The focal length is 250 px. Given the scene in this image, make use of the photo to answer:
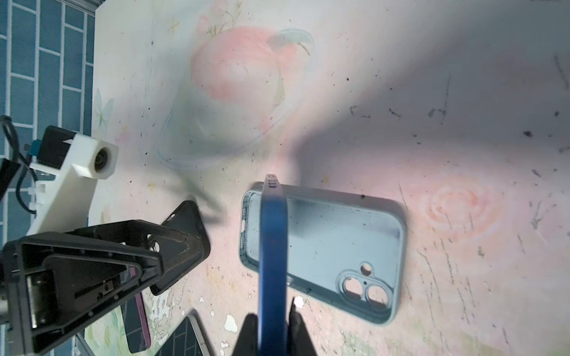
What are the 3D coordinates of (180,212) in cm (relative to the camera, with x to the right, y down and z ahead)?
(-13.9, 4.3, 32.6)

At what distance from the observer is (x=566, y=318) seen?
0.14m

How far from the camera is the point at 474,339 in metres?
0.16

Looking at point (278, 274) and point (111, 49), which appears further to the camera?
point (111, 49)

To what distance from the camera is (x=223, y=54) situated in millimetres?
290

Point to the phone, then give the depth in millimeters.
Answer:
(272, 250), 67 millimeters

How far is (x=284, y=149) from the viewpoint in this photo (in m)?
0.24

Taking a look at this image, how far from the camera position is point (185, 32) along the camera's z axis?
33.4 centimetres

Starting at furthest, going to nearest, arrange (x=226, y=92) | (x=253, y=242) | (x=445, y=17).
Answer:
(x=226, y=92), (x=253, y=242), (x=445, y=17)

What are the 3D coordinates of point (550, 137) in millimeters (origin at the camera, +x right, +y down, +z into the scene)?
(138, -20, 141)

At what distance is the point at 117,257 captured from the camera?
6.02 inches

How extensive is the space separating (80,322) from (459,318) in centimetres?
22.8

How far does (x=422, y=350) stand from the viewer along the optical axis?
17.2 centimetres

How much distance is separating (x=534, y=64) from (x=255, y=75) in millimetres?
205

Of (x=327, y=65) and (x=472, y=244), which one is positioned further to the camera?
(x=327, y=65)

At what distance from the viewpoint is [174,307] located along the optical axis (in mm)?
342

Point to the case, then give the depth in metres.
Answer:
(340,243), 0.204 metres

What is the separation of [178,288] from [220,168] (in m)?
0.17

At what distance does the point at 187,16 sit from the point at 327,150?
272 millimetres
